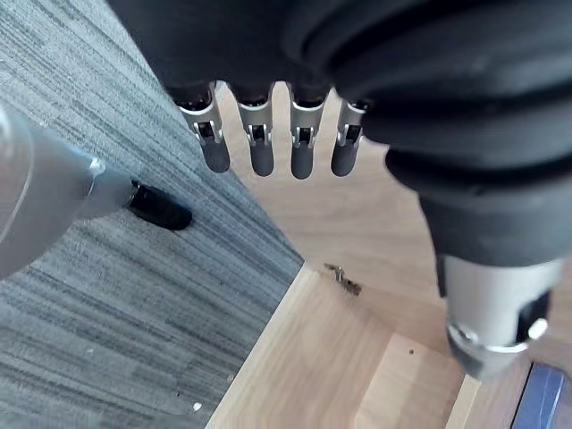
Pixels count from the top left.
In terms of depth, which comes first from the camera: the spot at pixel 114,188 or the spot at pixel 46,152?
the spot at pixel 46,152
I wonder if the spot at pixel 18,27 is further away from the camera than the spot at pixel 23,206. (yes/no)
yes
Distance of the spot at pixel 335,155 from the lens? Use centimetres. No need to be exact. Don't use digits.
sixteen centimetres
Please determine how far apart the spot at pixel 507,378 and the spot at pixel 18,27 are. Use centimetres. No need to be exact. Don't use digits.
ninety-four centimetres
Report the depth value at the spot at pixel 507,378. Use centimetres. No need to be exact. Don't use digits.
thirty-seven centimetres
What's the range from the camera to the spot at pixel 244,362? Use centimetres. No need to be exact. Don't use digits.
sixty-seven centimetres
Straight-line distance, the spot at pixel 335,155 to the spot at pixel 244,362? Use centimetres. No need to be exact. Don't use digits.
sixty-five centimetres
